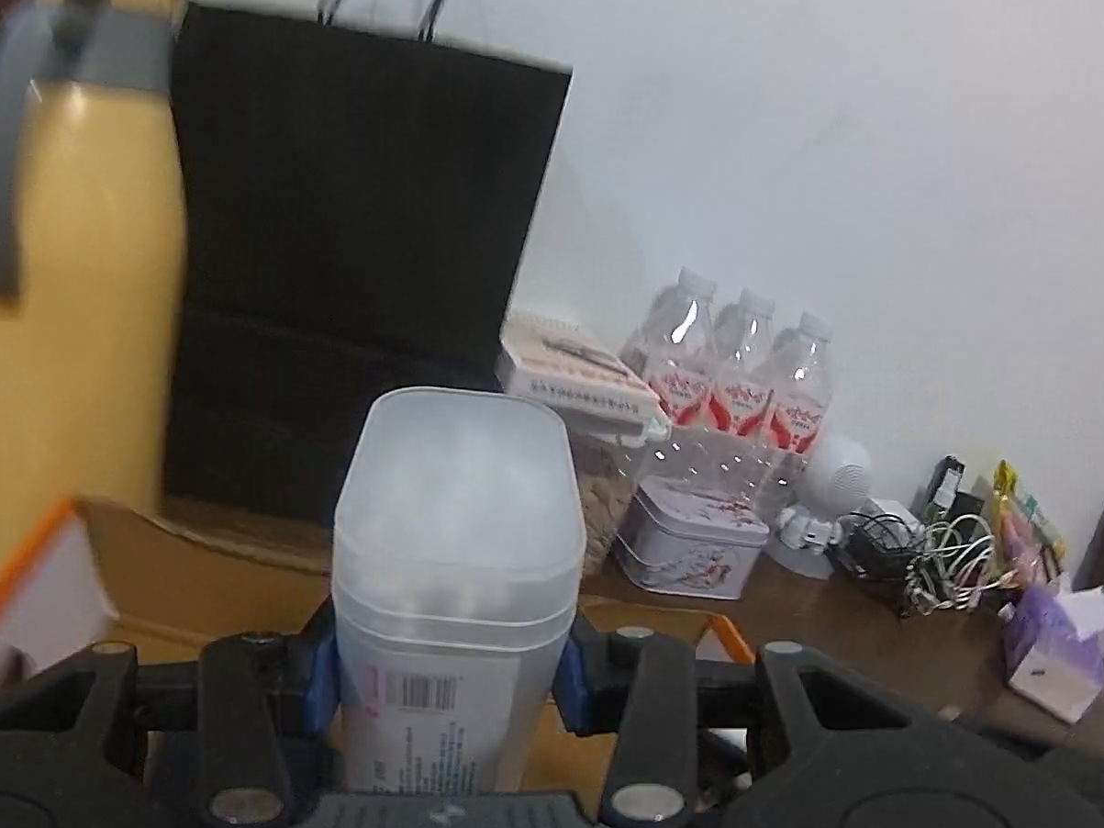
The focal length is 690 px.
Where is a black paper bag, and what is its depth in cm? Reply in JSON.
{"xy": [353, 263], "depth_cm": 40.9}
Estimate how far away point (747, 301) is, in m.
0.526
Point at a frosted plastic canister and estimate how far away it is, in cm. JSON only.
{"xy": [453, 557], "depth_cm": 10.6}
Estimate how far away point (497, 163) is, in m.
0.386
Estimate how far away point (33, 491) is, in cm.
28.6
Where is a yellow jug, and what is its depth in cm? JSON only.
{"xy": [58, 301], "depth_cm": 26.0}
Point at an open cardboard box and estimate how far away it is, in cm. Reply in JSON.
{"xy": [197, 557], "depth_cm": 29.3}
